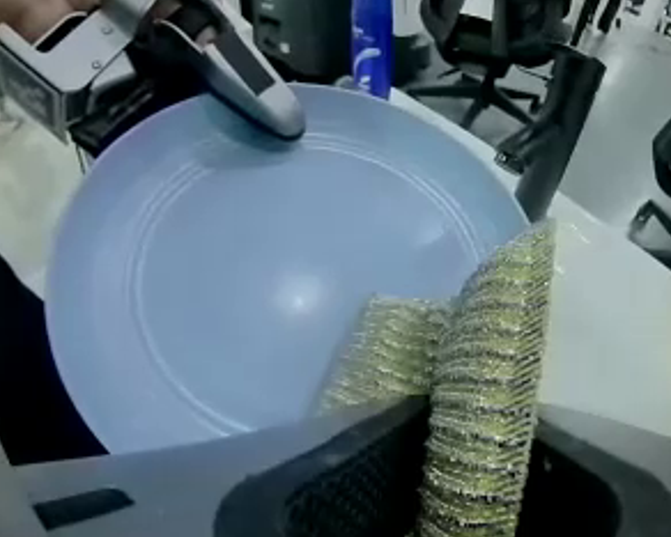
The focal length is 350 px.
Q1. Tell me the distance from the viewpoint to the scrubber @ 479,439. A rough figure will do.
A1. I'd estimate 7 centimeters.

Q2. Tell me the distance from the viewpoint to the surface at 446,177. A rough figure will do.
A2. I'd estimate 22 centimeters.

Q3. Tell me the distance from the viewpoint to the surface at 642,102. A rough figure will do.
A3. I'd estimate 142 centimeters.

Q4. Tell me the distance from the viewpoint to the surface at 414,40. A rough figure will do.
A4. I'd estimate 138 centimeters.

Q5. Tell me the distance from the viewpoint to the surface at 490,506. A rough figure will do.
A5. I'd estimate 6 centimeters.

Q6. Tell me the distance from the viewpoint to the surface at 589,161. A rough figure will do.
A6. I'd estimate 114 centimeters.

